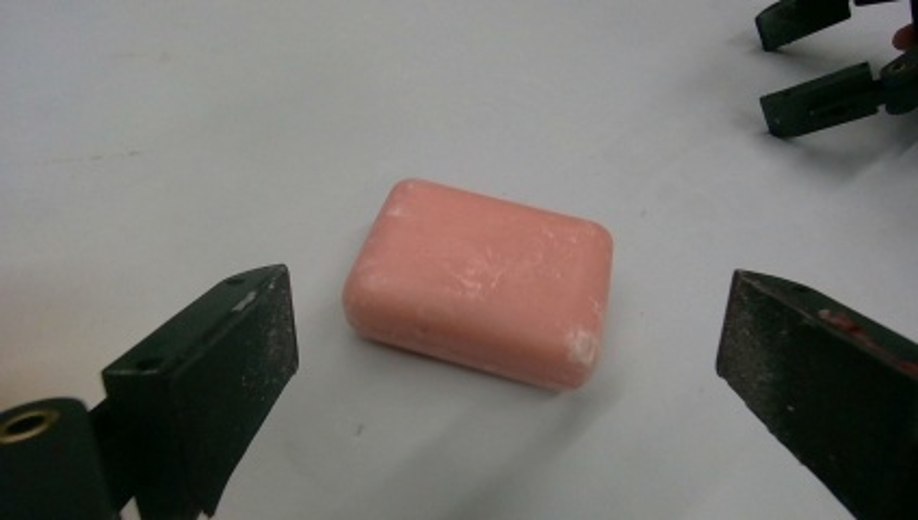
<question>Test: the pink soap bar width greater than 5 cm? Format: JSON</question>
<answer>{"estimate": true}</answer>
